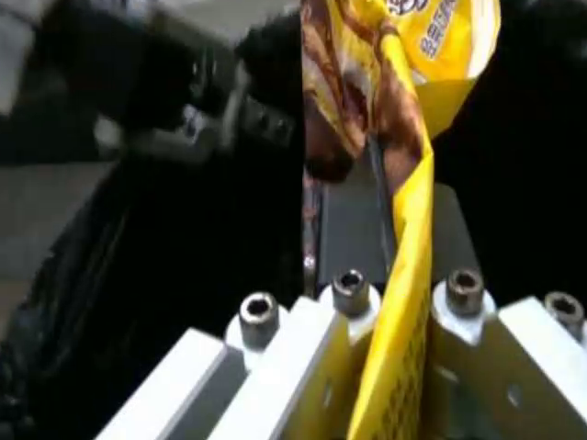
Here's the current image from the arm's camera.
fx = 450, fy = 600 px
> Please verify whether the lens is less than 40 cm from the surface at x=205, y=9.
no
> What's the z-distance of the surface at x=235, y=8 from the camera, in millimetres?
It's 609 mm away.
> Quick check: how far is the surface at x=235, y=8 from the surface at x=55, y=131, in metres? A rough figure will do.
Looks like 0.30 m.
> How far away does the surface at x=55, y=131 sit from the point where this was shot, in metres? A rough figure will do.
Around 0.68 m.
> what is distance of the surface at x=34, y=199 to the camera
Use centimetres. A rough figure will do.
Depth: 72 cm.
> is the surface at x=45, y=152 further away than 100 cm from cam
no
